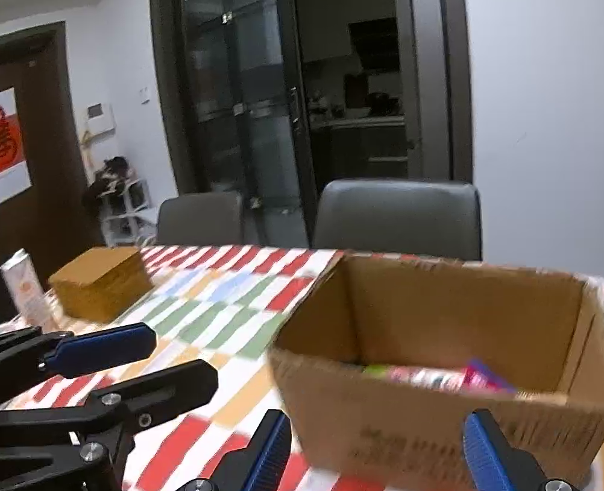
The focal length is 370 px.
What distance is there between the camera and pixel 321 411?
239 millimetres

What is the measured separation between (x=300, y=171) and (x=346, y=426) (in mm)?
1546

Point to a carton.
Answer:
(23, 287)

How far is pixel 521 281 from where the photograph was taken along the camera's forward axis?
0.885ft

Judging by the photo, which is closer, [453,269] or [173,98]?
[453,269]

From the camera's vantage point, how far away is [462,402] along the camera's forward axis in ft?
0.573

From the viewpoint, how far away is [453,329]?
12.64 inches

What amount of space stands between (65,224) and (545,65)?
247.6cm

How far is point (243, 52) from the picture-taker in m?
1.642

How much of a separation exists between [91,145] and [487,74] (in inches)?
86.11

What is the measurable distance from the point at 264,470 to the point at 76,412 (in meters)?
0.063

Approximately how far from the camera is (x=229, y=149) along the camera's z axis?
1.916m

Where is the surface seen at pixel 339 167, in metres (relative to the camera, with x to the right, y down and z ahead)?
(0.346, -0.777, 3.657)

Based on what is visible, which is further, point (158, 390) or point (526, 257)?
point (526, 257)

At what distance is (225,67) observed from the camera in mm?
1723

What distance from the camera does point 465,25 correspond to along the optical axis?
1.031m

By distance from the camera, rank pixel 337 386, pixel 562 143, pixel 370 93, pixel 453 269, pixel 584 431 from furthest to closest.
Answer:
pixel 370 93, pixel 562 143, pixel 453 269, pixel 337 386, pixel 584 431

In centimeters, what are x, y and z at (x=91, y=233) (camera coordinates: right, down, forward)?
(-136.1, -14.1, 213.1)
